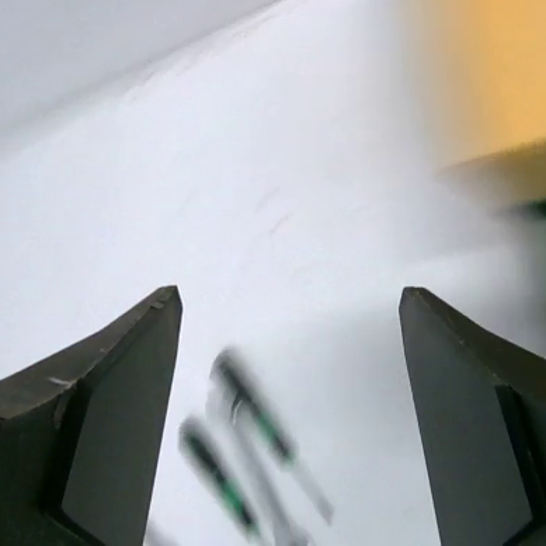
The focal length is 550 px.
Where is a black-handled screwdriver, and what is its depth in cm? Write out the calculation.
Location: (228, 369)
Edge pixels: (219, 355), (320, 514)
Size in the image = √((320 - 219)² + (514 - 355)²) = 188 px
Physical size ≈ 14.6 cm
Distance = focal length × physical size / size in the image = 550 × 14.6 / 188 = 42.7 cm
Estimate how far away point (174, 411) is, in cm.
48.5
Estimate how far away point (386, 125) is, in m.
0.431
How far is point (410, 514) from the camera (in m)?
0.366
